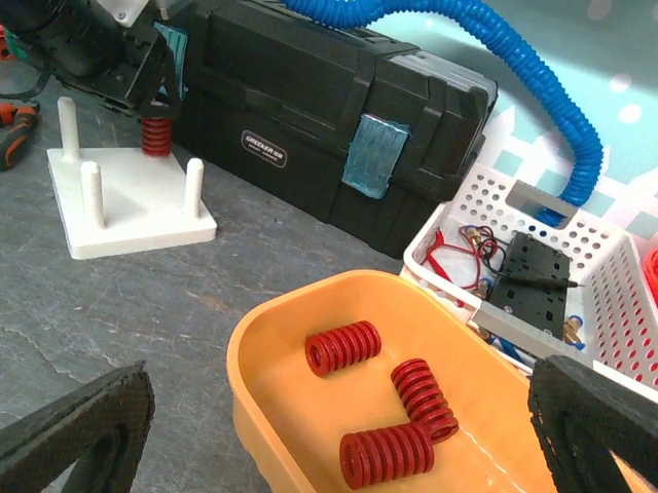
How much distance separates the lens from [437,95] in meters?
0.344

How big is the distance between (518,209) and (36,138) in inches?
22.75

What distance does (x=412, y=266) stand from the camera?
290mm

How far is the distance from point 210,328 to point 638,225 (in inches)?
20.44

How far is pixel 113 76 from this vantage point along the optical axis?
309 millimetres

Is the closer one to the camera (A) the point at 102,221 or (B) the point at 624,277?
(A) the point at 102,221

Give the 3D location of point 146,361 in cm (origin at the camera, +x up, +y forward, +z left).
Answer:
(-7.8, 26.5, 12.0)

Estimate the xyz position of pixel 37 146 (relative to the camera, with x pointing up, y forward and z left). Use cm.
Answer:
(10.5, 42.2, 30.9)

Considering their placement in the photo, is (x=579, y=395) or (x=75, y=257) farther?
(x=75, y=257)

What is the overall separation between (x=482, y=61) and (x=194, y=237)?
402 millimetres

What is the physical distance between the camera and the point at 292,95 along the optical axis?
0.391m

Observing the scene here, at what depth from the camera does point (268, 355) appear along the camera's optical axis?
0.267 meters

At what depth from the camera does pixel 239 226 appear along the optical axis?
0.408 m

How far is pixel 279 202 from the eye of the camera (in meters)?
0.462

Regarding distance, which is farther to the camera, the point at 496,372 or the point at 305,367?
the point at 305,367

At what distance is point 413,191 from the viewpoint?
0.373 meters

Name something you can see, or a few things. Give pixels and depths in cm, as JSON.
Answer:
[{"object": "orange bin", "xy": [268, 339], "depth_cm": 25.8}]
